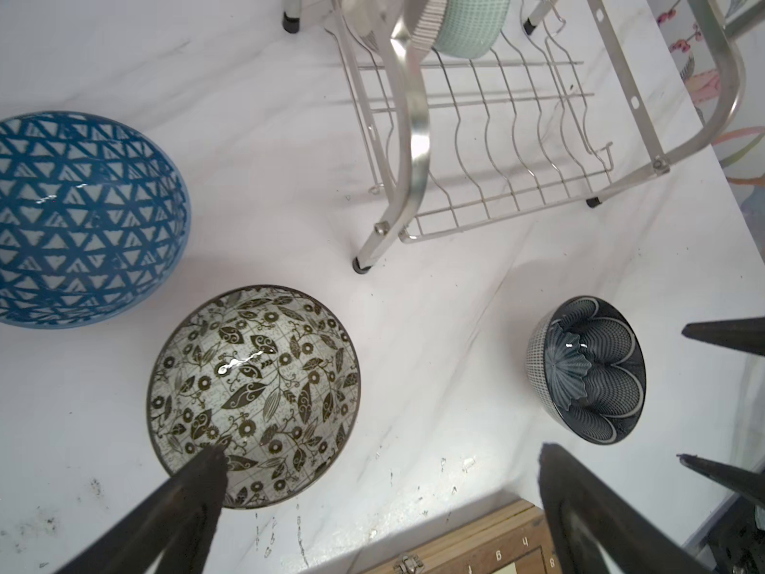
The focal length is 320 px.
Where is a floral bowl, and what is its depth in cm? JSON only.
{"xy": [585, 362], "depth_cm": 31.9}
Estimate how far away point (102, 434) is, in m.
0.207
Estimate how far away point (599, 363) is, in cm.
31.3
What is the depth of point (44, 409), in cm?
20.0
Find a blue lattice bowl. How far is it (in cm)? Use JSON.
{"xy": [59, 201], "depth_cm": 21.0}
